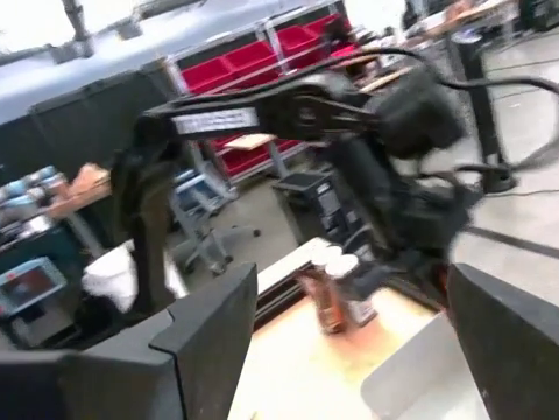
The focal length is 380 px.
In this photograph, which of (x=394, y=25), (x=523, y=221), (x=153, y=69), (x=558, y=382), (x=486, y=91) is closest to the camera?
(x=558, y=382)

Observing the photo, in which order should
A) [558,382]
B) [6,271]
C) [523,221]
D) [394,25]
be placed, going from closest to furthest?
1. [558,382]
2. [523,221]
3. [6,271]
4. [394,25]

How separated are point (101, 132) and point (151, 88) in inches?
28.38

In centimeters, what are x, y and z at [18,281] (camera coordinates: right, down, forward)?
(-150.9, 41.7, 233.2)

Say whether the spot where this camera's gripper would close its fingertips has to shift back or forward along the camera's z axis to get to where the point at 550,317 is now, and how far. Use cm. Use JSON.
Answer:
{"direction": "back", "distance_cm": 4.1}

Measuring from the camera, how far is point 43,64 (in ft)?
13.821

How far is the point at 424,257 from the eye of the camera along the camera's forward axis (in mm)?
356

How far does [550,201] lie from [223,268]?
2219 millimetres

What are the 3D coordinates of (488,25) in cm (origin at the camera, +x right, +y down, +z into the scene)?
(294.9, -261.0, 502.4)

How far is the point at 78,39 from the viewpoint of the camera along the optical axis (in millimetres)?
4182

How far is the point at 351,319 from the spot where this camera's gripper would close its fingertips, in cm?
52.3

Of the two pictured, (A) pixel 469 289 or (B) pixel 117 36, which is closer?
(A) pixel 469 289

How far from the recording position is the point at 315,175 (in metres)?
2.443

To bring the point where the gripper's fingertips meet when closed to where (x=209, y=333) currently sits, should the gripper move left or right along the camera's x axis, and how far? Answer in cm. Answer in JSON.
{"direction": "left", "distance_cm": 3.4}

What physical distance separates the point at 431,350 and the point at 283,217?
292.7 centimetres

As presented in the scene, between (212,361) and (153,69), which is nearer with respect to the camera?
(212,361)

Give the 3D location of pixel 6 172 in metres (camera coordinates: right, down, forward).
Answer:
(-2.567, -0.357, 3.814)

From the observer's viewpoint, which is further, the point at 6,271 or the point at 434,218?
the point at 6,271

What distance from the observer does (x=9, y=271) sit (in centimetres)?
233.9

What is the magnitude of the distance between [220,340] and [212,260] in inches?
117.09

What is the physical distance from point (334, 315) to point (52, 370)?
57.7 cm

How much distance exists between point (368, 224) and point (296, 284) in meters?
0.406

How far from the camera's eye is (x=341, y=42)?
387.2cm

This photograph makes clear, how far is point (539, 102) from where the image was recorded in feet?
10.887

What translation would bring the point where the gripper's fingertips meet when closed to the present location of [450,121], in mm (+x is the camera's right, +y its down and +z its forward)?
(126, -95, 205)

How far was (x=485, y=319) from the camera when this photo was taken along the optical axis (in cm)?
8.1

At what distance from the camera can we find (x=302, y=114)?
35.2cm
